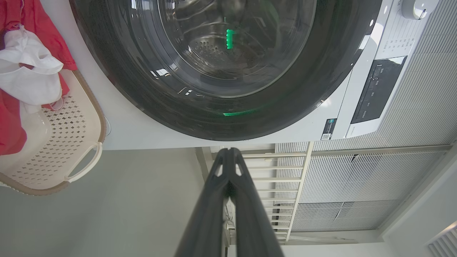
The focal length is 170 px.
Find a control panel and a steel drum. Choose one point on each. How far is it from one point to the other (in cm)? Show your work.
Control panel: at (378, 89), depth: about 46.4 cm
Steel drum: at (214, 50), depth: about 39.1 cm
Difference in the image plane: about 45.7 cm
Depth difference = 46.4 - 39.1 = 7.3 cm
Distance = sqrt(difference in the image plane^2 + depth difference^2) = sqrt(45.7^2 + 7.3^2) = 46.3 cm
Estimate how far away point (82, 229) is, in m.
0.540
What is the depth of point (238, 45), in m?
0.382
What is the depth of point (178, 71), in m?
0.405
